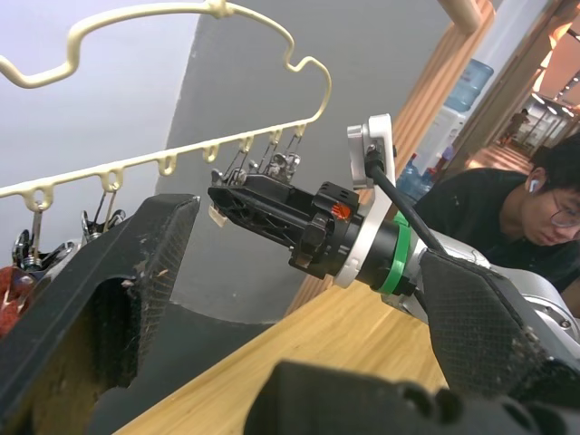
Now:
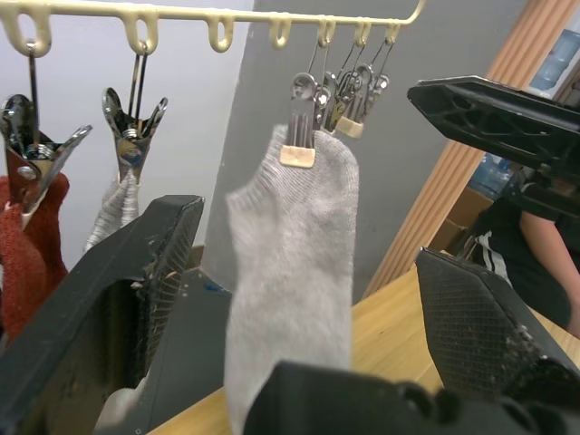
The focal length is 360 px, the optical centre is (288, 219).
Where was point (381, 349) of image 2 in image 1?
hidden
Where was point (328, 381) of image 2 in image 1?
on the gripper
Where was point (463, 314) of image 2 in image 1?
on the gripper
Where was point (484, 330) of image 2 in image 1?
on the gripper
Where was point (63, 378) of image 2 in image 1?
on the gripper
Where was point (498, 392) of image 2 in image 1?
on the gripper
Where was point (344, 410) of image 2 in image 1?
on the gripper
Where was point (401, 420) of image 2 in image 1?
on the gripper
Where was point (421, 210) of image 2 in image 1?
hidden
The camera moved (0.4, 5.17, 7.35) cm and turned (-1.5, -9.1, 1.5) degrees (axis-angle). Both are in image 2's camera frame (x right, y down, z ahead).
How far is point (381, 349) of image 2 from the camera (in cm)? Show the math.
Match in image 1: hidden, so can't triangulate
Depth ≈ 43.0 cm
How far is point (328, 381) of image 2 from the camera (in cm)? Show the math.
Match in image 1: it moves with the camera, so can't triangulate
Depth ≈ 5.5 cm
